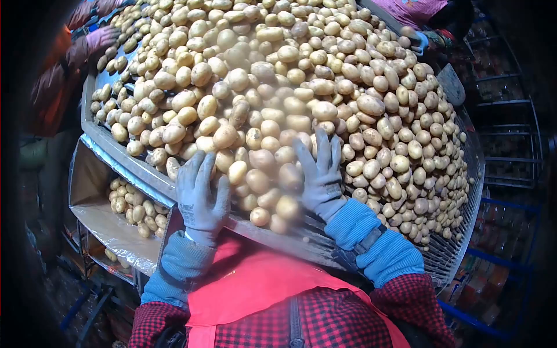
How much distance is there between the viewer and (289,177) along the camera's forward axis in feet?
1.138

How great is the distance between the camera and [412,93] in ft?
1.115

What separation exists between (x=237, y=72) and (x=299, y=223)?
0.377 metres

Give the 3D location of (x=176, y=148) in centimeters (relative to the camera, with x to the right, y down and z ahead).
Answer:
(-24.1, -6.5, 32.6)

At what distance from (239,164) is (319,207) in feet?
0.583

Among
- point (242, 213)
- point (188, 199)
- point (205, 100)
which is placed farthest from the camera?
point (242, 213)

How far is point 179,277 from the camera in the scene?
0.243m

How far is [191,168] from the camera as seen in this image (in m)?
0.275

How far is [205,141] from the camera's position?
0.314 meters

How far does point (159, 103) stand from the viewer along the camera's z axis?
0.294 metres

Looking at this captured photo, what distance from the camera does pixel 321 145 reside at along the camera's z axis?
12.63 inches

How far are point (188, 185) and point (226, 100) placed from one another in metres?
0.215

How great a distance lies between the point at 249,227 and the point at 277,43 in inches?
17.14

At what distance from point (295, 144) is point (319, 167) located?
0.210ft

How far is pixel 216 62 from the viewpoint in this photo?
0.308m

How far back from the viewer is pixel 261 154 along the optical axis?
32.3cm

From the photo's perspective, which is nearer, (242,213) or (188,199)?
(188,199)

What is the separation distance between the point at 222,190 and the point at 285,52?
324 mm

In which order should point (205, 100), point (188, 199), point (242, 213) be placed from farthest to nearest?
1. point (242, 213)
2. point (205, 100)
3. point (188, 199)

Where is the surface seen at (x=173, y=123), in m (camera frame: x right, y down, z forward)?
(-0.230, -0.111, 0.292)

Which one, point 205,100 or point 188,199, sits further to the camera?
point 205,100

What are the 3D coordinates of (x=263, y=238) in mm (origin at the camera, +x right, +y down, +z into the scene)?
(-52, 122, 353)
